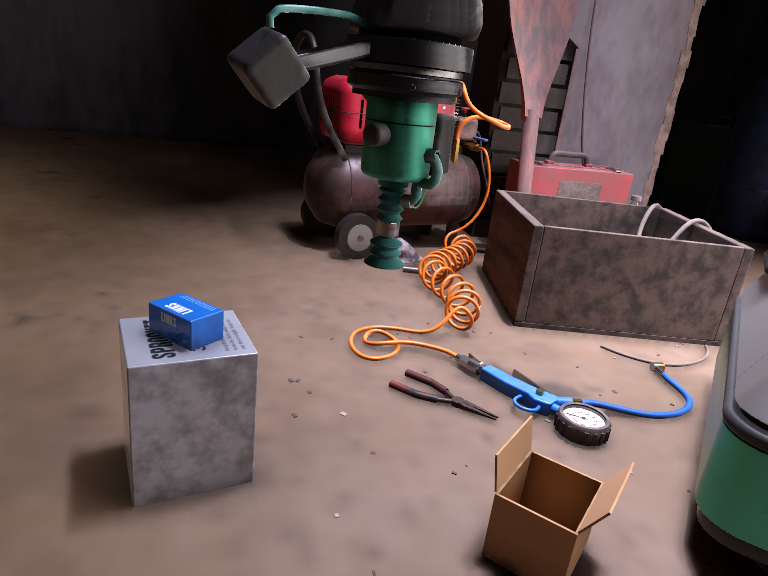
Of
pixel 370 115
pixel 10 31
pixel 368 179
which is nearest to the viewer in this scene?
pixel 370 115

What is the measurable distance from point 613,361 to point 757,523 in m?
0.538

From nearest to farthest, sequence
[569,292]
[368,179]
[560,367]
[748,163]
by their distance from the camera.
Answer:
[560,367], [569,292], [368,179], [748,163]

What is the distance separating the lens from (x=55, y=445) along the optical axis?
0.701 m

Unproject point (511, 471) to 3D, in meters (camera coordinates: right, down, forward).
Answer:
(0.136, 0.195, 0.617)

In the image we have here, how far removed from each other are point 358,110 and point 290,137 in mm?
1968

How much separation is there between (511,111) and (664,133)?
542mm

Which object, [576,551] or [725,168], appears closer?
[576,551]

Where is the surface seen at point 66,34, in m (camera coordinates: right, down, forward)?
(-1.582, -1.263, 2.886)

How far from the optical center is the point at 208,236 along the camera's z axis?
157.3 cm

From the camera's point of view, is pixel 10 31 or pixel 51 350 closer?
pixel 51 350

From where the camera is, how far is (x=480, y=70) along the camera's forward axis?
1859mm

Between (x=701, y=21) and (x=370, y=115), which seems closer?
(x=370, y=115)

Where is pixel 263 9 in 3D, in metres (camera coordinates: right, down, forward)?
(-0.633, -1.464, 3.044)

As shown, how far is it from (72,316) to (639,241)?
1082mm

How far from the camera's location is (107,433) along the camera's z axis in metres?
0.734

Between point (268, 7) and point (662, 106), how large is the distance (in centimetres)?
211.4

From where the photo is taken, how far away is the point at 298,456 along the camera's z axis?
0.734 meters

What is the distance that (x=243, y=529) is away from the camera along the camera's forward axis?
0.610m

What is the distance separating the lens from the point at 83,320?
1.020 m

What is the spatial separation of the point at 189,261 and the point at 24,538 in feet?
2.839

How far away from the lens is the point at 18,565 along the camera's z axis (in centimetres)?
53.8

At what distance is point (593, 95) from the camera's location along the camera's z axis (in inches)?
70.40
